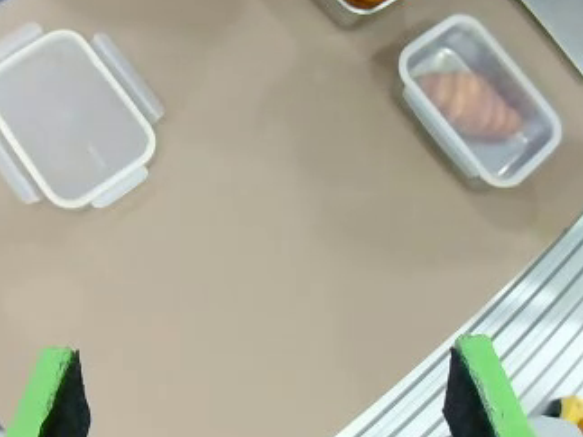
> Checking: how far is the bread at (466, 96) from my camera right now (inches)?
Approximately 29.1 inches
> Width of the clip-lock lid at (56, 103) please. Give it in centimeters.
Approximately 13.4 centimeters
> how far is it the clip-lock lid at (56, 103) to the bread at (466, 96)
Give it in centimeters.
Approximately 46.2 centimeters
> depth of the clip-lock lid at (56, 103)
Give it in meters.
Approximately 0.669 meters
